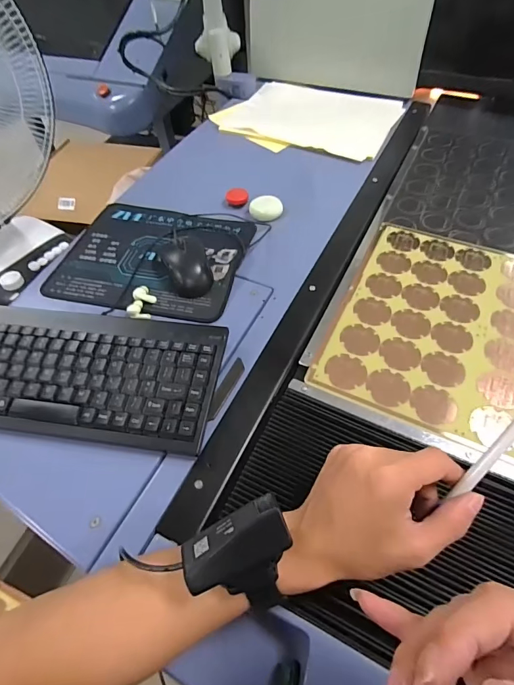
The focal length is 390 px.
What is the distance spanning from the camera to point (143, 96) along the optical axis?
1344 millimetres

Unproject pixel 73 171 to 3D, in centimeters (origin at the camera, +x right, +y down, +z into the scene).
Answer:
(-64.2, -59.9, 134.9)

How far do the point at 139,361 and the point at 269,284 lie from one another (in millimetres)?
198

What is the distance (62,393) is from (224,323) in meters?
0.192

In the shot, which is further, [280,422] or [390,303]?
[390,303]

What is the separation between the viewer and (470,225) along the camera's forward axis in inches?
22.19

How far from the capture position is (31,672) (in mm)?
238

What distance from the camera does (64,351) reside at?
429 millimetres

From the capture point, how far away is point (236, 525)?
0.245 metres

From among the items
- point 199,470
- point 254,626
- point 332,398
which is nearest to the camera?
point 254,626

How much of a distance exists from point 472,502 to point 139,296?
40.9 centimetres

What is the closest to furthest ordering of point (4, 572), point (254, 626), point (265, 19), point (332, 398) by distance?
point (254, 626)
point (332, 398)
point (4, 572)
point (265, 19)

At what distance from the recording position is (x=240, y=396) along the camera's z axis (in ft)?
1.354

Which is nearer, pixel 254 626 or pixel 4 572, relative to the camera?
pixel 254 626

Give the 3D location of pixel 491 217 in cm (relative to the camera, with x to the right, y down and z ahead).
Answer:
(34.8, -18.6, 57.4)

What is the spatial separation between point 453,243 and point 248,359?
33.7 cm

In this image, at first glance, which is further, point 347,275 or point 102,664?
point 347,275

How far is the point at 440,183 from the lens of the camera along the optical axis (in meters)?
0.631

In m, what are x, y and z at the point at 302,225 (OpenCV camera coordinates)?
(0.069, -0.179, 0.590)

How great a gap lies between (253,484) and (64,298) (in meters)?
0.358

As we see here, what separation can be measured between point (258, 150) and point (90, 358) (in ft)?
1.693

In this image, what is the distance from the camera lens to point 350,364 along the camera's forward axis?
0.432 m

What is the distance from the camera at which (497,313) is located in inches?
18.31
